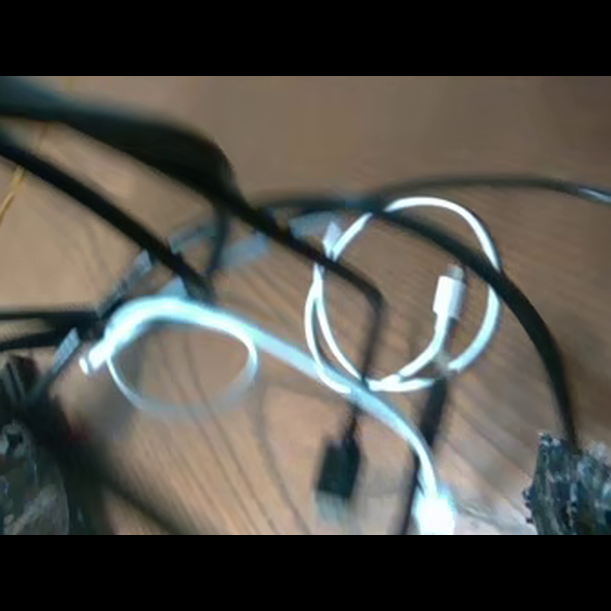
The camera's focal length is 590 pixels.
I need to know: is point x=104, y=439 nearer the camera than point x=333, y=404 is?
Nope
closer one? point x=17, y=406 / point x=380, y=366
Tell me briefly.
That's point x=380, y=366.
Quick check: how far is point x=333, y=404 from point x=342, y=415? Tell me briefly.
It comes to 0.009 m.
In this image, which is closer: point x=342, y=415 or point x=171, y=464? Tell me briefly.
Point x=342, y=415 is in front.
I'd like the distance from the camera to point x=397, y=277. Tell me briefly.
Around 0.300 m.
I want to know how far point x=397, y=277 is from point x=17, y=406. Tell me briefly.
About 0.402 m.
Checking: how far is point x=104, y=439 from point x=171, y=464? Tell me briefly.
approx 0.100 m
